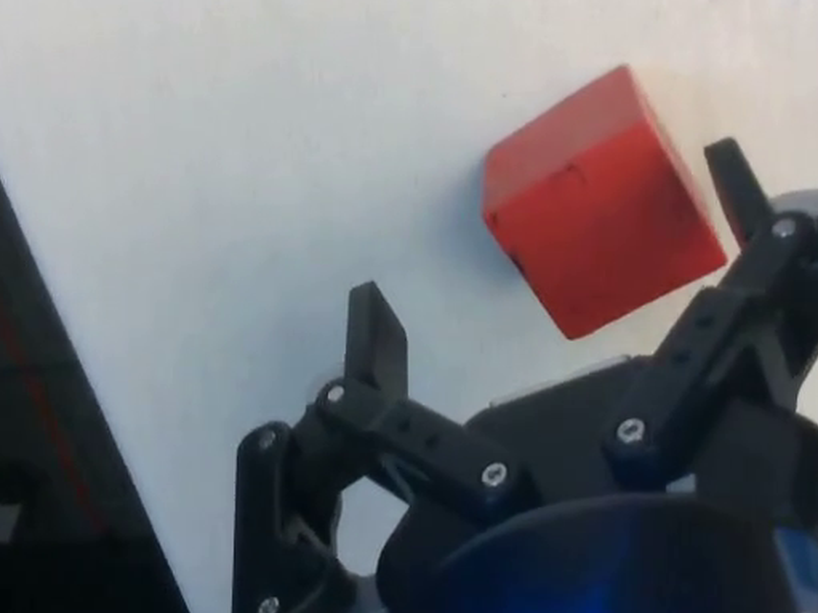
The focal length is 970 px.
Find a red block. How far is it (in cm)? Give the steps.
Position in the image: (602, 202)
Edge pixels: (509, 256), (680, 161)
Apparent span = √((680 − 509)² + (256 − 161)²) = 196 px
Real span ≈ 5.0 cm
Depth = focal length × real span ÷ apparent span = 970 × 5.0 ÷ 196 = 24.7 cm
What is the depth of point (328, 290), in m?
0.34
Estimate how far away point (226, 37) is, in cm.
29.4
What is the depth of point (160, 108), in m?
0.31
